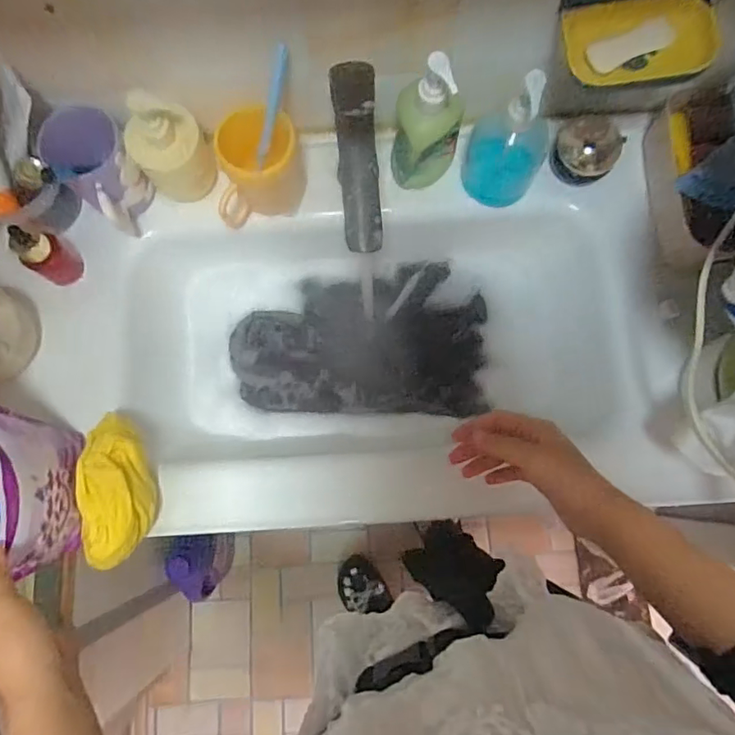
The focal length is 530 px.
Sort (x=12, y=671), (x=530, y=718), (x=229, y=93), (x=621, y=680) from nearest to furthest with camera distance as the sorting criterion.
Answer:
(x=530, y=718) → (x=621, y=680) → (x=12, y=671) → (x=229, y=93)

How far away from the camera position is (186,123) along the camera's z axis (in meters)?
0.57

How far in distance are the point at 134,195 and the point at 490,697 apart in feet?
2.06

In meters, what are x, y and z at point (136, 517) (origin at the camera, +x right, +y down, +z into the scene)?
(-0.232, 0.151, 0.529)

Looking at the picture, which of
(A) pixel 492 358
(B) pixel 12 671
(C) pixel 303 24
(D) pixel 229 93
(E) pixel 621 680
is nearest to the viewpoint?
(E) pixel 621 680

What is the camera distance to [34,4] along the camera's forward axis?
1.591 feet

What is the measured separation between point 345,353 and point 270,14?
382mm

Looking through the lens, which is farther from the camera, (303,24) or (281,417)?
(281,417)

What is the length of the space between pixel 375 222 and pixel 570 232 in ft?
1.04

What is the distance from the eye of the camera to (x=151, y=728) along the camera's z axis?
50.55 inches

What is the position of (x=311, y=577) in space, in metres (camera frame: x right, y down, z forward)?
(-0.148, 0.551, 1.382)

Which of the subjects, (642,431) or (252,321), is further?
(252,321)

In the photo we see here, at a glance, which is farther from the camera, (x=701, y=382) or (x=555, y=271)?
(x=555, y=271)

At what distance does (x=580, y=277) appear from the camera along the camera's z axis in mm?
678

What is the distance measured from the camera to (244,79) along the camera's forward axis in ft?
1.93

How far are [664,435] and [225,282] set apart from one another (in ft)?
1.89

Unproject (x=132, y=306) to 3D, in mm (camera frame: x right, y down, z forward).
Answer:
(-297, -77, 664)

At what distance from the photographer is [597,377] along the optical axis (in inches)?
25.90

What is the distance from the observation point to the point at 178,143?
22.79 inches

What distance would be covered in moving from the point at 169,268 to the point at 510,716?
2.045ft

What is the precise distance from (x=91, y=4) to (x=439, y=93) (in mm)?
342

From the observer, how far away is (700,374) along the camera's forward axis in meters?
0.54

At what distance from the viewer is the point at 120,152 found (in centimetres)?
57.0
